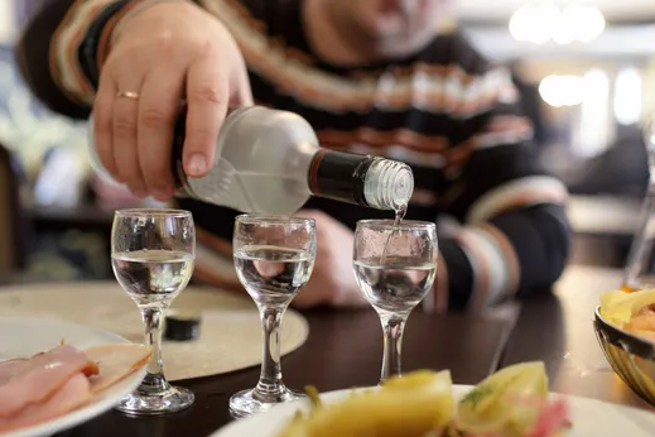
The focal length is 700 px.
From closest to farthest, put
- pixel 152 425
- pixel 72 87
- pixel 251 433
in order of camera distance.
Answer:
pixel 251 433
pixel 152 425
pixel 72 87

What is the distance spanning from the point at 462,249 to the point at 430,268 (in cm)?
54

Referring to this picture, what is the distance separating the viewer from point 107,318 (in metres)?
0.80

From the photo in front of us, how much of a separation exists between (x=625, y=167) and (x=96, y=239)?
8.87 ft

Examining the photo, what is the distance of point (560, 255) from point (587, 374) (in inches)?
20.5

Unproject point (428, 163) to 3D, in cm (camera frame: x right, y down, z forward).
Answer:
(20, -11, 138)

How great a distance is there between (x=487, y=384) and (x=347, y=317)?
1.58ft

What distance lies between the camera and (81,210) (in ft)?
7.53

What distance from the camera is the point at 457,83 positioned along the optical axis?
1.39 m

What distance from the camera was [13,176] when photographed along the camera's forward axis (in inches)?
71.3

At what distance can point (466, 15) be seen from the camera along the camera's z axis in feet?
19.9

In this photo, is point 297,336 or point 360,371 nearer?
point 360,371

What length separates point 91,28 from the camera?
2.76 feet

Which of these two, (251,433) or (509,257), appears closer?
(251,433)

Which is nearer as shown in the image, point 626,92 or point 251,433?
point 251,433

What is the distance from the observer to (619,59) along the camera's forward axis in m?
8.13

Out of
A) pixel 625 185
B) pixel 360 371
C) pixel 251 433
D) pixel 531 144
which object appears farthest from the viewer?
pixel 625 185

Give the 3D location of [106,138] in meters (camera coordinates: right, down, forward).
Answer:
(-0.22, -0.08, 0.69)

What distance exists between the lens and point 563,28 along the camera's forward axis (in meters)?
5.95

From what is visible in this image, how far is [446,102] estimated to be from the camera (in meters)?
1.38

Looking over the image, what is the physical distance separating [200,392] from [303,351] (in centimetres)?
15

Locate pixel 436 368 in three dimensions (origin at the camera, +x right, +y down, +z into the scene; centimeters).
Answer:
(10, 14, 64)

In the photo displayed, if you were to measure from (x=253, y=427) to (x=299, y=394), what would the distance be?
0.18 metres
